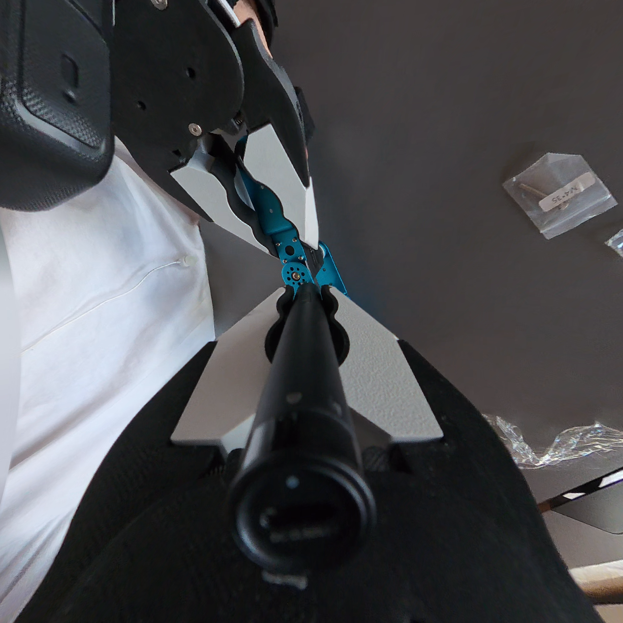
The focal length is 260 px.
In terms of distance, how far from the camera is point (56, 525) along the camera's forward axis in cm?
25.4

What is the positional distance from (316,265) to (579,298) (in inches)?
9.27

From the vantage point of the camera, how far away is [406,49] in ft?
0.582

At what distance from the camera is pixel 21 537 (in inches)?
9.14

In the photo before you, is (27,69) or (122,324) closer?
(27,69)

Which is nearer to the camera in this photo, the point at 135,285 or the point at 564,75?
the point at 564,75

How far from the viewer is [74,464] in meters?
0.253

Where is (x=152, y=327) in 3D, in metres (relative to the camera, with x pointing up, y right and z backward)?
(-0.018, -0.177, -0.291)

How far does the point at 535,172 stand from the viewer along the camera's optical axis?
0.630 ft

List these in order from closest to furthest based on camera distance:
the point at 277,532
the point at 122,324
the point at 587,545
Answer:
the point at 277,532 < the point at 122,324 < the point at 587,545

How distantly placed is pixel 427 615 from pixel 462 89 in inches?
10.15

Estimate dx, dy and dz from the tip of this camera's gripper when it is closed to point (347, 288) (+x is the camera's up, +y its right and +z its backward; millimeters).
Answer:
(13, 43, -149)

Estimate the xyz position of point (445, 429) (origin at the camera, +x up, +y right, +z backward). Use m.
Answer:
(-0.030, 0.034, -0.065)

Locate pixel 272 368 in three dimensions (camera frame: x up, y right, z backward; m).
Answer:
(-0.016, -0.011, -0.074)

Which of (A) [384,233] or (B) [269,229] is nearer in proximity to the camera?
(B) [269,229]

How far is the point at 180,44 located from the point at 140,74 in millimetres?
24

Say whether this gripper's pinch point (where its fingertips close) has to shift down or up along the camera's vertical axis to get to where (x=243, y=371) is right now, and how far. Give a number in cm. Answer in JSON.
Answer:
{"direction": "down", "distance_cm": 3.2}

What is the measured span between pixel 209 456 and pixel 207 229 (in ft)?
1.001

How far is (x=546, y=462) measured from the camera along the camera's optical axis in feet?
1.072

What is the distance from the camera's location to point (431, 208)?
22.8cm

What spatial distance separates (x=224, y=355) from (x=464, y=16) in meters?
0.244

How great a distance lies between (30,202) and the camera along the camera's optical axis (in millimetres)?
67

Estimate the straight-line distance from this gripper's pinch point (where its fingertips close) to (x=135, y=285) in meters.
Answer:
0.215

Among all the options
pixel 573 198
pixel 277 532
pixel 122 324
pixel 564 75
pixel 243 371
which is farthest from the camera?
pixel 122 324

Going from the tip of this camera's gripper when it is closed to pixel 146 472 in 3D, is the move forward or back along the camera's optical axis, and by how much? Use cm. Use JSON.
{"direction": "back", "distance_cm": 9.6}

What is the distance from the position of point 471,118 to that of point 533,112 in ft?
0.120

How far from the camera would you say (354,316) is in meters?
0.108
